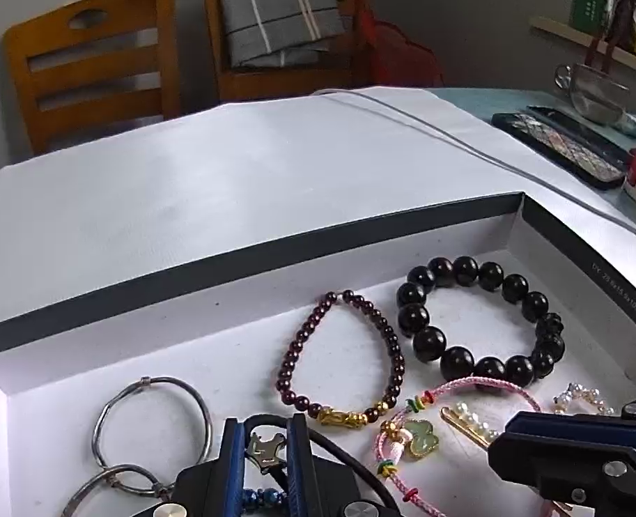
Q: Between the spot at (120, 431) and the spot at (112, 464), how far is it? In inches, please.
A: 0.6 in
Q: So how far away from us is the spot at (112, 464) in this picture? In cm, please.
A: 12.9 cm
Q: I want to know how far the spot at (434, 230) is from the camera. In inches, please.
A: 8.4 in
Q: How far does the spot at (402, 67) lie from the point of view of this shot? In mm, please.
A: 995 mm
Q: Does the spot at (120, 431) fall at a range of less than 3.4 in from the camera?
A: no
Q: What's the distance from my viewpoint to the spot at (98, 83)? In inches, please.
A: 34.4 in
